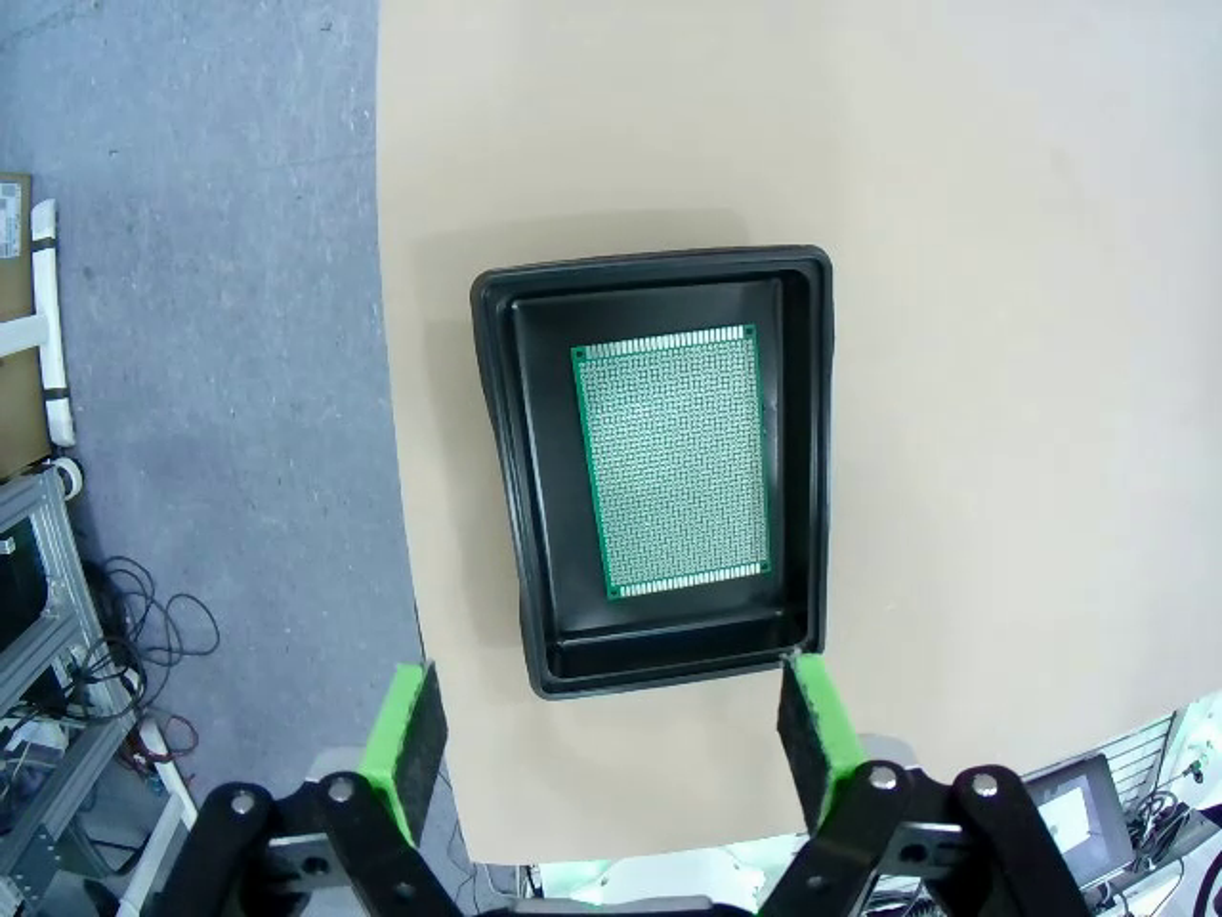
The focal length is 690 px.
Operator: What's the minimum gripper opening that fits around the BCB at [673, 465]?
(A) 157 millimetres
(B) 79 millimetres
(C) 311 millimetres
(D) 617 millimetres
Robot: B
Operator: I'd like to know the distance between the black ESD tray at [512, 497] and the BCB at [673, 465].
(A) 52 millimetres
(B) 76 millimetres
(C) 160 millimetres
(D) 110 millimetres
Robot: B
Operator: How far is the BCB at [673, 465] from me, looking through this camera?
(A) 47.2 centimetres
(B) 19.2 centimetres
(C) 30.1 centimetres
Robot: C
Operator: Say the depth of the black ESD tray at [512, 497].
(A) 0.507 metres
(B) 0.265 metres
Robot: B
